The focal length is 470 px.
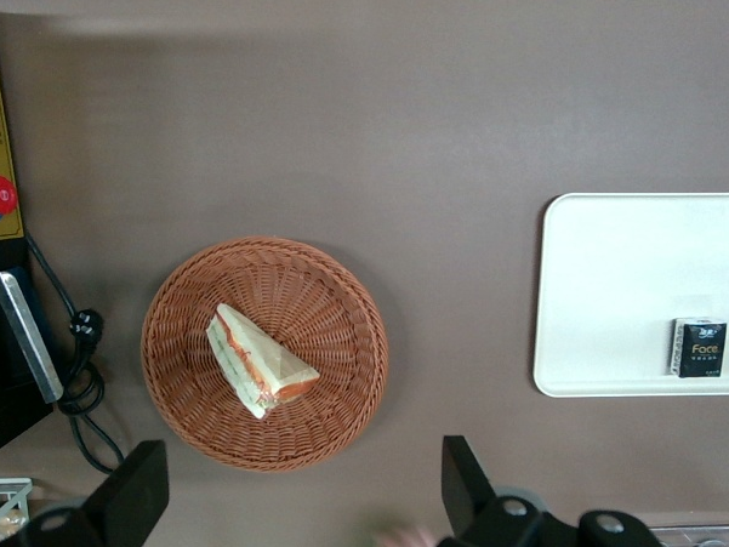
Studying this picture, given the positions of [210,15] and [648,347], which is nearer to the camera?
[210,15]

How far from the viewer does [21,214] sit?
578 mm

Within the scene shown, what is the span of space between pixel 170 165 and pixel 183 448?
14.68 inches

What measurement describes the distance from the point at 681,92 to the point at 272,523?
2.524 ft

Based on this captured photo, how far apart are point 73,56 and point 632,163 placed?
0.68 meters

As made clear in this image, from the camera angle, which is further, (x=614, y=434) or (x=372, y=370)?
(x=614, y=434)

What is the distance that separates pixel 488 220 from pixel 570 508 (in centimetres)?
42.6

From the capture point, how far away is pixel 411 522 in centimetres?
65.1

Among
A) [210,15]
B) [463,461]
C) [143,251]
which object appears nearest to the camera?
[463,461]

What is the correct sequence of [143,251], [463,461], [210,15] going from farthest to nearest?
[143,251] > [210,15] > [463,461]

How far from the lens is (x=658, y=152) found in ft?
1.90

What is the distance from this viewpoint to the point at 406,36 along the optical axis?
55.6 cm

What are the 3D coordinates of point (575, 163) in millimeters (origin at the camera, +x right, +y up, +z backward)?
(259, 135, -579)

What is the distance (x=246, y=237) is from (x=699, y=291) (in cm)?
57.5

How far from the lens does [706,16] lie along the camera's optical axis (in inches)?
21.88

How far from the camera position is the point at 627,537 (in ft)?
0.30

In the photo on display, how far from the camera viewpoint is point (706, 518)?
65.4cm

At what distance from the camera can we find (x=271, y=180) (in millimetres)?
579

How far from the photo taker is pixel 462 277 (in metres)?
0.60

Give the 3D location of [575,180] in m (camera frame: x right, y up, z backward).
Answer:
(0.261, 0.115, -0.582)

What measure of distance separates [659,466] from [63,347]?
0.82m

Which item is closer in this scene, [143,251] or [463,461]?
[463,461]

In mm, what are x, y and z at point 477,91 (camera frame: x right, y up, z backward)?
(135, 217, -566)
